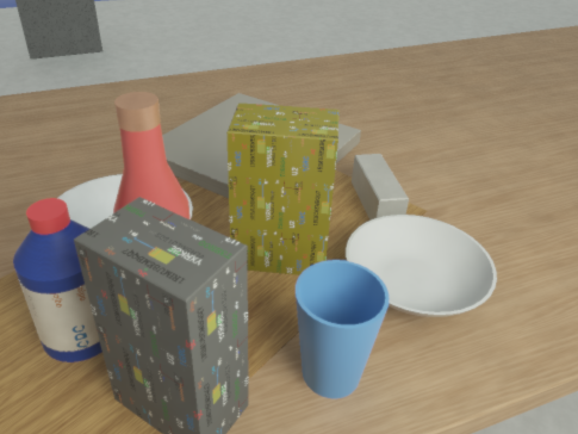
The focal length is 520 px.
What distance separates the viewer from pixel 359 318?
44.6 cm

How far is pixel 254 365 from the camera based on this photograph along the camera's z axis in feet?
1.52

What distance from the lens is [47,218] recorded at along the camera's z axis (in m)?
0.39

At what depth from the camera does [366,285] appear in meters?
0.43

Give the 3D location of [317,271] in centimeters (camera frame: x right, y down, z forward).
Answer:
(2.3, 4.4, 42.6)

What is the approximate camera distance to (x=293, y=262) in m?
0.55

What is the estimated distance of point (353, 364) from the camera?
40.9cm

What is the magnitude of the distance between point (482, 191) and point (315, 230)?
0.30m

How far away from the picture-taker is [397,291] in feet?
1.76

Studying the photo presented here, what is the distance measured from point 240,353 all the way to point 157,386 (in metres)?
0.06

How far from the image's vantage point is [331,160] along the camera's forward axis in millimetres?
466

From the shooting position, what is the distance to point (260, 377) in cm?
45.5

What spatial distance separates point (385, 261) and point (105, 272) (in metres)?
0.33

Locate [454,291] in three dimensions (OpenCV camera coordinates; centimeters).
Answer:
(17.0, 7.6, 54.0)

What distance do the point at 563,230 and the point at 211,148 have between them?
46.1 cm

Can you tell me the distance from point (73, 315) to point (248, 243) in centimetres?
18.3

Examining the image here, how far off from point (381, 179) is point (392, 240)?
0.08 metres

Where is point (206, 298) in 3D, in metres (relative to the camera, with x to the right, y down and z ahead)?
(-0.049, 0.048, 0.306)
